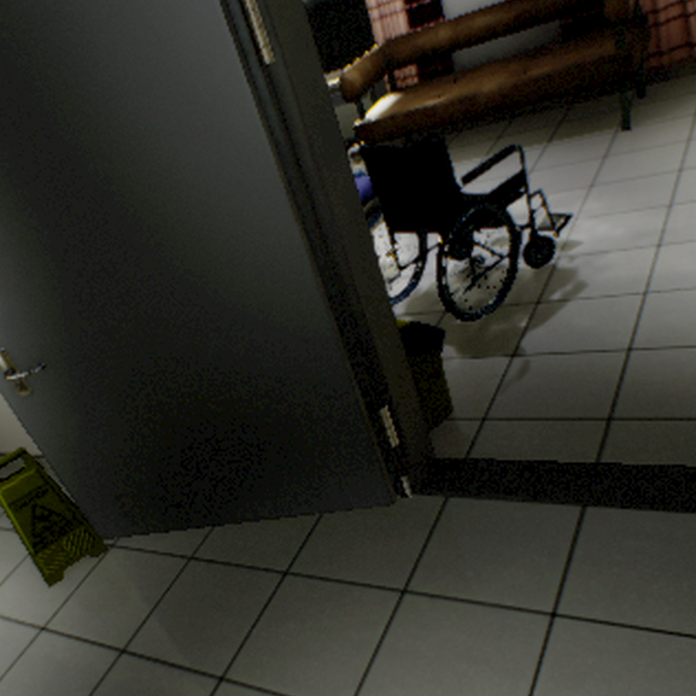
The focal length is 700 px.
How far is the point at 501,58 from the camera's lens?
6833 millimetres

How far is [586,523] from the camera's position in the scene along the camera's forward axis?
2465 mm

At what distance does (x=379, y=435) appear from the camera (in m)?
2.69

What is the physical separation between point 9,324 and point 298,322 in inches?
44.0

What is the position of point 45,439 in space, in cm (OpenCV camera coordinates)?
(-130, 39, 286)

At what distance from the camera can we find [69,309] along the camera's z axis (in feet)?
8.26

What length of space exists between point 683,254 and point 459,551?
221 cm

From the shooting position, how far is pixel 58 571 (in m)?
3.00

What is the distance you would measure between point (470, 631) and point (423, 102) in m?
4.93

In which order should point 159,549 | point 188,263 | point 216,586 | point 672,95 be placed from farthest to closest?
point 672,95 > point 159,549 > point 216,586 > point 188,263

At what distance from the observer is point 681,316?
11.2ft

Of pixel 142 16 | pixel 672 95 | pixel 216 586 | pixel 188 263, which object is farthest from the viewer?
pixel 672 95

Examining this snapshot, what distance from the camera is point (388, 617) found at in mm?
2321

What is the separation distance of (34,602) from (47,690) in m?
0.58

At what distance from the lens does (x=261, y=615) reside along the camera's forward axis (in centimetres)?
248

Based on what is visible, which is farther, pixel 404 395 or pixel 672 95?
pixel 672 95

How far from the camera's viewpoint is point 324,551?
2696mm

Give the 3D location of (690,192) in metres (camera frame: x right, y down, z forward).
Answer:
(1.92, -0.83, 4.49)

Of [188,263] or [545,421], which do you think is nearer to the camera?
[188,263]

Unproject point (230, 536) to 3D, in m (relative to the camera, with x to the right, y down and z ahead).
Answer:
(-0.52, 0.83, 2.95)

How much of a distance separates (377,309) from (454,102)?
3884mm

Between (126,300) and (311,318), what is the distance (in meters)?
0.66

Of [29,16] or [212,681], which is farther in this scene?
[212,681]
